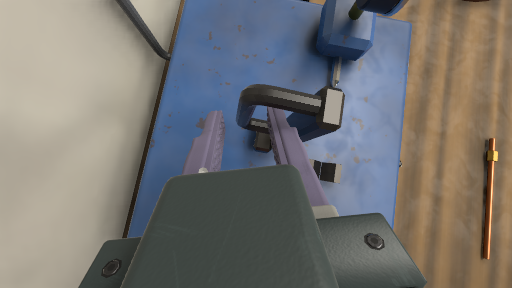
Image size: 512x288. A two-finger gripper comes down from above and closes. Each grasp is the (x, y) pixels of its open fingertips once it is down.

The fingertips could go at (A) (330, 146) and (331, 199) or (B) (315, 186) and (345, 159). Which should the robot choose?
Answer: A

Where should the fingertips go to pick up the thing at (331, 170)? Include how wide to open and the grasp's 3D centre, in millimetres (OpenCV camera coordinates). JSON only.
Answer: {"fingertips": [[322, 198], [339, 148]], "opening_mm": 64, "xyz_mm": [90, 35, 265]}

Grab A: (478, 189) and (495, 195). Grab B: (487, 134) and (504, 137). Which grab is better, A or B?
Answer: A

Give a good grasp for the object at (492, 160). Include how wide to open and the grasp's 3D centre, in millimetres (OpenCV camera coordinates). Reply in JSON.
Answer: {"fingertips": [[478, 195], [499, 198]], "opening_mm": 36, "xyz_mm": [393, 89, 373]}

